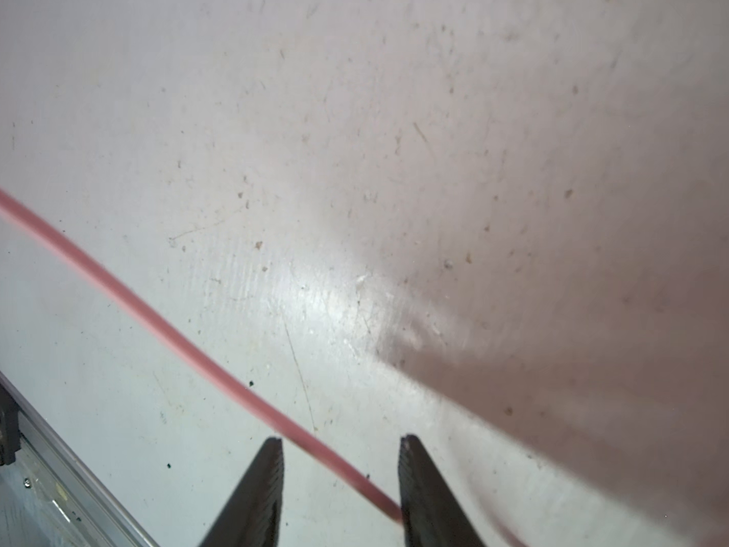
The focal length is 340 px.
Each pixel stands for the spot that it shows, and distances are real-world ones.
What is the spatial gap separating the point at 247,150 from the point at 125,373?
161 mm

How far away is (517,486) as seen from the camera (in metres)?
0.113

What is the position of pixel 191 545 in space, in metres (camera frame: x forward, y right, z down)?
(0.209, -0.107, 0.155)

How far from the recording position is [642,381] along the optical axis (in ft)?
0.306

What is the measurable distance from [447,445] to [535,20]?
119mm

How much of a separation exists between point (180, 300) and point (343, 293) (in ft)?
0.306

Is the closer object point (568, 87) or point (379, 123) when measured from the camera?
point (568, 87)

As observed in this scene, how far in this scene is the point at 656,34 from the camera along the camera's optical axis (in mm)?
78

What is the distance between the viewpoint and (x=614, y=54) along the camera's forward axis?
8.1 cm

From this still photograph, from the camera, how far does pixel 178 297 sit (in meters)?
0.166

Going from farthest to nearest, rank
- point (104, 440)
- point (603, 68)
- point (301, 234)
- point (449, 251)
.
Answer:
point (104, 440)
point (301, 234)
point (449, 251)
point (603, 68)

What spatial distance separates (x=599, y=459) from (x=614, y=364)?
2.7 centimetres

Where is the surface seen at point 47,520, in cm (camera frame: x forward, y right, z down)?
(31.3, -30.2, 22.0)

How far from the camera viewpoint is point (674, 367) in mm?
90

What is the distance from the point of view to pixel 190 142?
0.141m

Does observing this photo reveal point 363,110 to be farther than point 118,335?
No

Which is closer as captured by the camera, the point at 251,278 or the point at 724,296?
the point at 724,296

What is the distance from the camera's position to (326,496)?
150 mm

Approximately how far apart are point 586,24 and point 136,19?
0.171 m

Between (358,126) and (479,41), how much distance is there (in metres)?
0.040

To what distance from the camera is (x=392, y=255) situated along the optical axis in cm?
11.4

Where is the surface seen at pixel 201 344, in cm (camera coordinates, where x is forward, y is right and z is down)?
(16.5, -8.1, 3.3)

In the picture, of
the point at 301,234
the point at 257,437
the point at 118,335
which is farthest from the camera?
the point at 118,335
